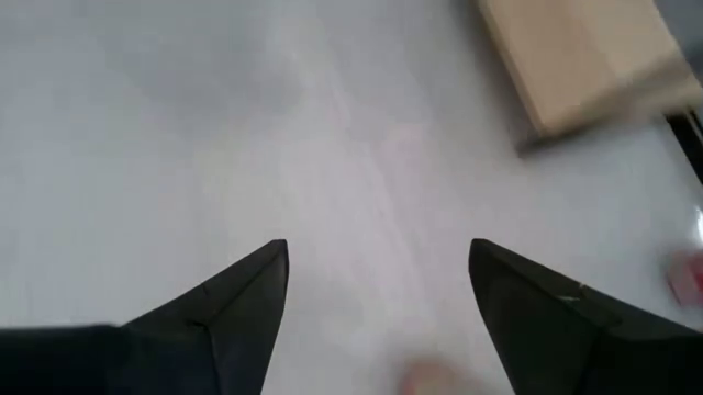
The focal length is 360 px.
The surface at 540,273 or the surface at 166,270, which one's closer?
1) the surface at 540,273 2) the surface at 166,270
Answer: 1
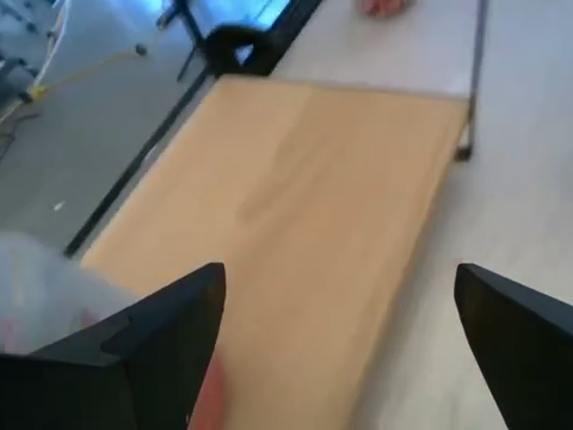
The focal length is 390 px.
The surface at 59,104 or the surface at 369,117, which one's closer?
1) the surface at 369,117 2) the surface at 59,104
Answer: 1
